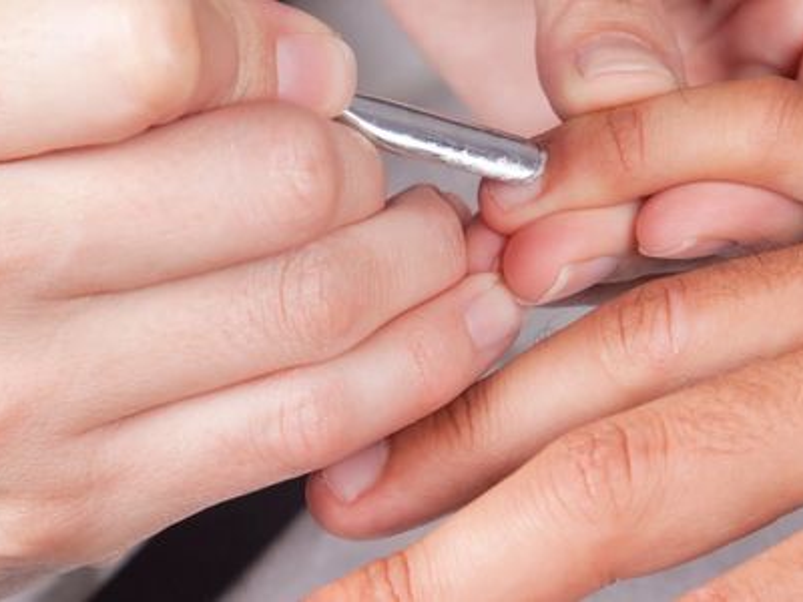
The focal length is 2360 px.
A straight line from the metal nail tool located at (444, 141) to the spot at (296, 103) would be 1.1 in long.
Measured point to point, the spot at (165, 193) and the spot at (603, 211) are 3.3 in apart.
In this image, the depth of the metal nail tool is roughly 12.8 in.
The difference in camera distance, the spot at (603, 211) minus the spot at (296, 103), is 1.9 in.
In this image, the depth of the spot at (699, 436) is roughly 12.7 in.
